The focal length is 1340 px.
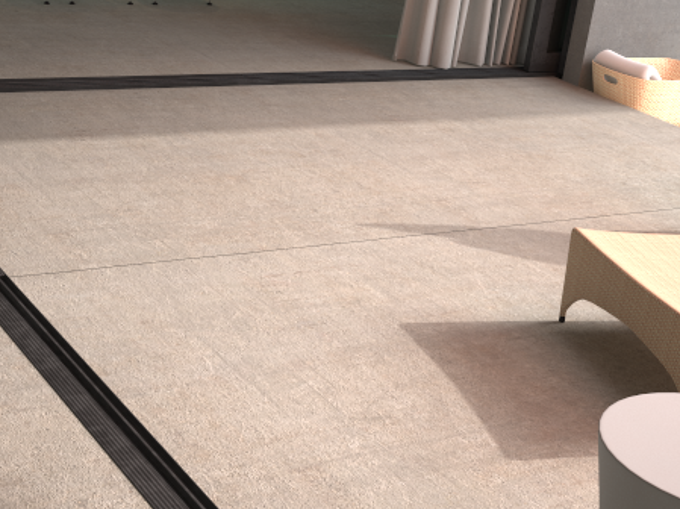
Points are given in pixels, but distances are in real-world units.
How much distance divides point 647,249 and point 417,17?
3273 millimetres

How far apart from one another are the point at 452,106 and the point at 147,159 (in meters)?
1.88

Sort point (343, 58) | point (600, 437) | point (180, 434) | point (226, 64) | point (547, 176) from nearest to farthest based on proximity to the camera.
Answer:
point (600, 437), point (180, 434), point (547, 176), point (226, 64), point (343, 58)

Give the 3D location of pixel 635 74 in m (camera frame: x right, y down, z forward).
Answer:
(1.48, -0.90, 6.79)

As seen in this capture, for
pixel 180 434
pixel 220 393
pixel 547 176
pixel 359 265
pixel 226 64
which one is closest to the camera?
pixel 180 434

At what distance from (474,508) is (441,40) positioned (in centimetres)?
430

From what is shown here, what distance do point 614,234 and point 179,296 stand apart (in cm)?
129

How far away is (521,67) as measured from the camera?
286 inches

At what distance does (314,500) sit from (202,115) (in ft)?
9.84

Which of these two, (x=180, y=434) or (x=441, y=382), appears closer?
(x=180, y=434)

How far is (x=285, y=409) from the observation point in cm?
329

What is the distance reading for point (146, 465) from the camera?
291 cm

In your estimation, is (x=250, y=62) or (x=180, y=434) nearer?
(x=180, y=434)

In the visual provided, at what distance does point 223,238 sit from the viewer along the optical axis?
14.2 feet

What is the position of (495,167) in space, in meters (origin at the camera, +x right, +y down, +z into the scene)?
(0.64, -0.36, 5.50)

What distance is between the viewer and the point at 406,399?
11.2 ft

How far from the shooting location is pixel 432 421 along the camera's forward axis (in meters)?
3.33

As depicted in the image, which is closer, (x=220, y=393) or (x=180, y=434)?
(x=180, y=434)

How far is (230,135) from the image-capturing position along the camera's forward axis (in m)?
5.43

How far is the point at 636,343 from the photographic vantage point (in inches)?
156

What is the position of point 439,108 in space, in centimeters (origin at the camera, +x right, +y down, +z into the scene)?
(47, -68, 629)

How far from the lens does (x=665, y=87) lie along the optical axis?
22.4ft

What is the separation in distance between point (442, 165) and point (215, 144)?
0.92 m
